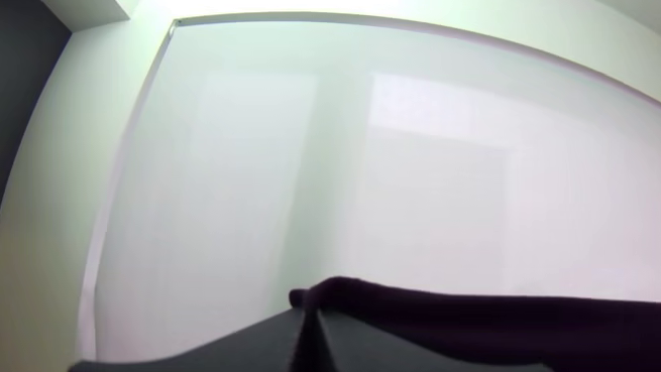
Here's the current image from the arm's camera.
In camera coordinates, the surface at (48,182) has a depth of 0.847 metres.
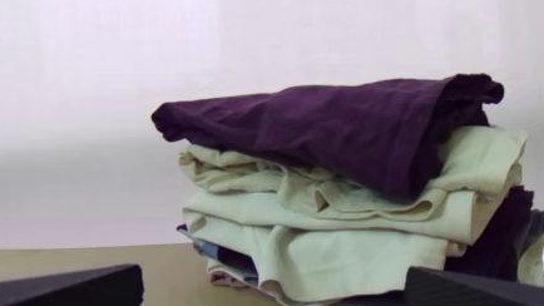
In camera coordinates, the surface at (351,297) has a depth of 0.303 metres.
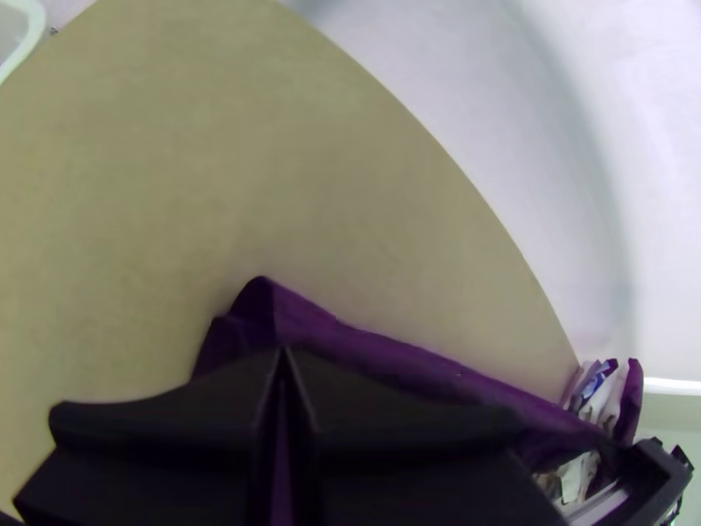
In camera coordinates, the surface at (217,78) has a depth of 0.200 metres.
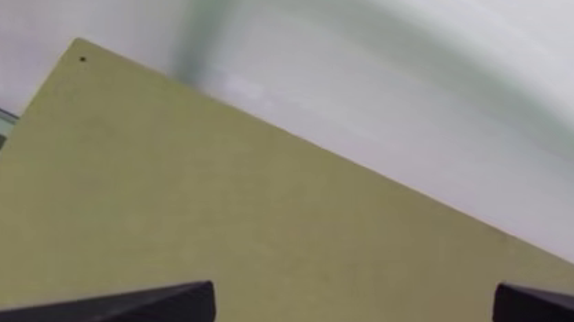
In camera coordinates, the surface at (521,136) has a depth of 0.596 metres.
